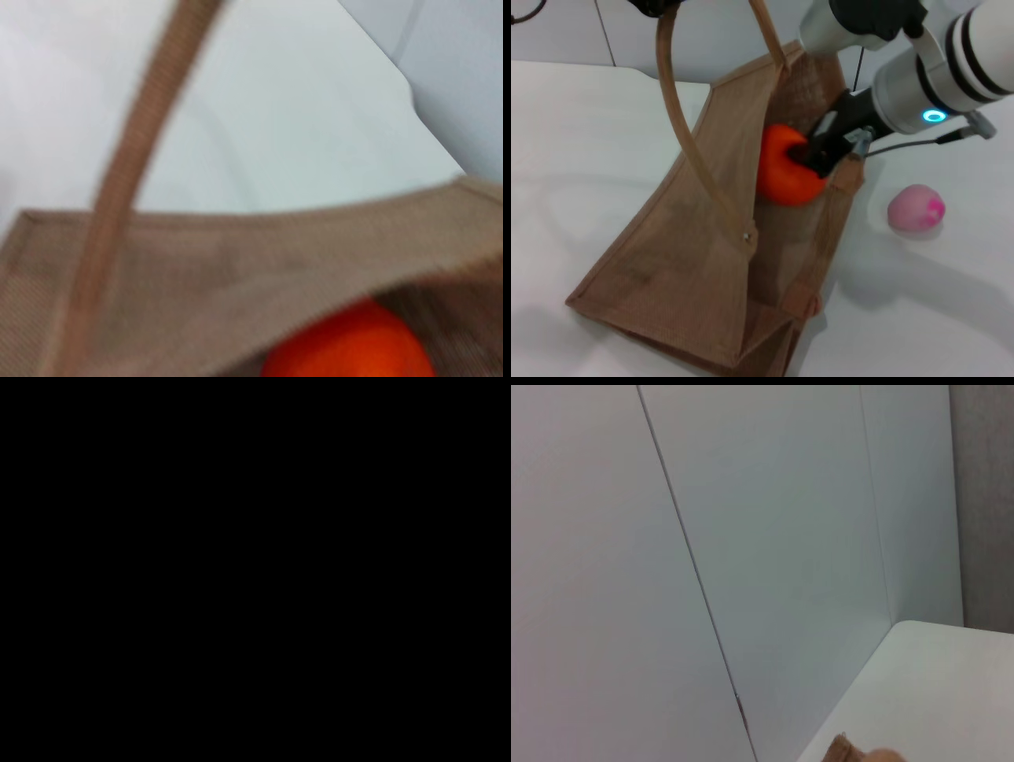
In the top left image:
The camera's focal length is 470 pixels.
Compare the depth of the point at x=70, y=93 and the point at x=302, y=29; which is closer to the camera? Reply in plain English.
The point at x=70, y=93 is nearer.
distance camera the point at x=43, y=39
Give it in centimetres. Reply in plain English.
About 48.9 cm from the camera.
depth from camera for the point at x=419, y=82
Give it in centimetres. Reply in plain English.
53.2 cm.
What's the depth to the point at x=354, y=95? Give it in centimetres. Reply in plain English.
Close to 49.8 cm.
